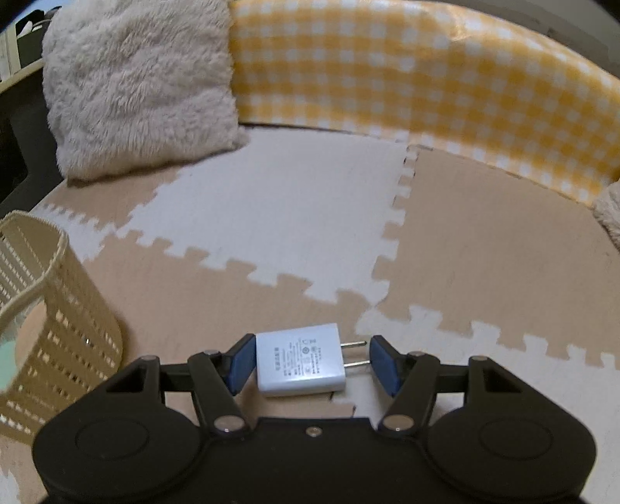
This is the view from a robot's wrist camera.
- Give the depth of the spot at [561, 321] relative to the camera. (Unit: inches) Number only.
= 7.0
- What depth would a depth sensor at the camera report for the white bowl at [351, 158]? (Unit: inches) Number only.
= Not in the image
- At which pixel can you see a white plug charger, and how far away, in inches?
= [300, 365], 5.3 inches
